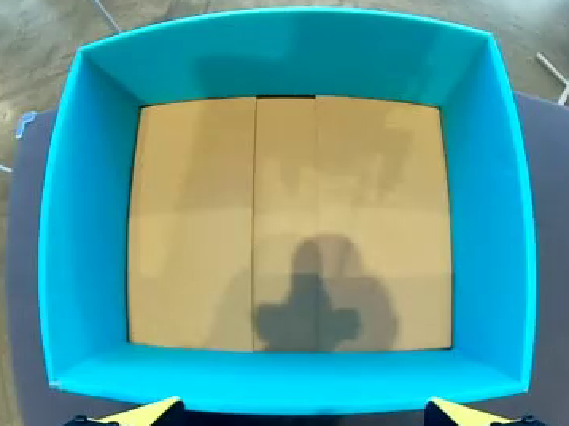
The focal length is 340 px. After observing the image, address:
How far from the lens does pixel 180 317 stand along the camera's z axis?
13.00 inches

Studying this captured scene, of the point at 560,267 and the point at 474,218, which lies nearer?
the point at 474,218

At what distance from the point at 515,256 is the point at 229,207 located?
27.1 centimetres

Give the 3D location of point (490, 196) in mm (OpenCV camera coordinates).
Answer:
(175, -21, 251)

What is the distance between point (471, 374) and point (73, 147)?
386mm

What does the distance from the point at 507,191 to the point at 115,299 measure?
38.1 centimetres

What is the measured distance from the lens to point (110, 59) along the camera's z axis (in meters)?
0.275

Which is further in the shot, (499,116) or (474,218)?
(474,218)

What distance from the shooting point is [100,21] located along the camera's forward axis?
1417mm

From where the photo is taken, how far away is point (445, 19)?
50.54 inches

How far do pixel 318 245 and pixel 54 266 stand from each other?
248 mm

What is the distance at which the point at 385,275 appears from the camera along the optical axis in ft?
1.070

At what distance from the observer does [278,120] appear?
365mm

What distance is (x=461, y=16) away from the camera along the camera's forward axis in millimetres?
1291

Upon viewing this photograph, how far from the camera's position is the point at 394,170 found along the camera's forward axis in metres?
0.347

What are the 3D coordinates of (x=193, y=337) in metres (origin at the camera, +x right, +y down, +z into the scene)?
(-0.098, 0.127, 0.325)

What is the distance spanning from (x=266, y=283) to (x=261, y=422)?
5.98 inches

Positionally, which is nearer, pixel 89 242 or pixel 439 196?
pixel 89 242

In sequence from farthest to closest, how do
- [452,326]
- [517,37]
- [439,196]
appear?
[517,37] > [439,196] > [452,326]

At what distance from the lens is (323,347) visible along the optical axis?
0.315 metres

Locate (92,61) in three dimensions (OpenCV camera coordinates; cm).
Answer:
(-18.7, -15.8, 26.9)

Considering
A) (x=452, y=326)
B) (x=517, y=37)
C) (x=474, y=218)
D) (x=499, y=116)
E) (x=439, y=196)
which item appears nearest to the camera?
(x=499, y=116)

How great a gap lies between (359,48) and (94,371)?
1.187ft
